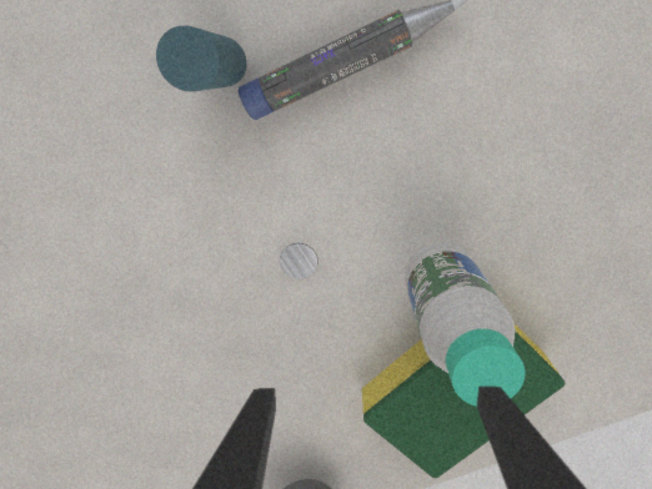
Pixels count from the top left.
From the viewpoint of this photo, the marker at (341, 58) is 216 mm away.
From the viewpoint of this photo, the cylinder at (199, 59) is 184 mm away.
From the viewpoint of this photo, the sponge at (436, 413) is 278 mm away.
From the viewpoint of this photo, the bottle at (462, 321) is 198 mm away.
